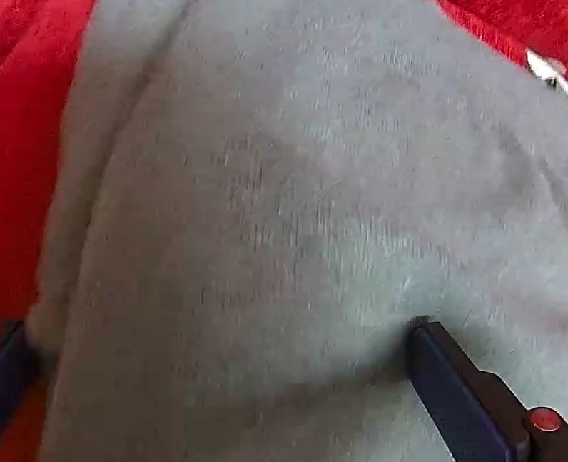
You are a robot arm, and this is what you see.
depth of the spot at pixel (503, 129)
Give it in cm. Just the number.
18.4
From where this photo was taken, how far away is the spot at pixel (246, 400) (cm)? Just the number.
10.4
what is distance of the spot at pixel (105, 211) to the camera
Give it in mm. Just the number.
114
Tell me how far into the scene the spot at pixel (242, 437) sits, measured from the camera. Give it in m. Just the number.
0.100
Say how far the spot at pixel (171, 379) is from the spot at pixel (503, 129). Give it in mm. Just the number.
175
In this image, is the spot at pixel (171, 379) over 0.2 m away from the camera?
no
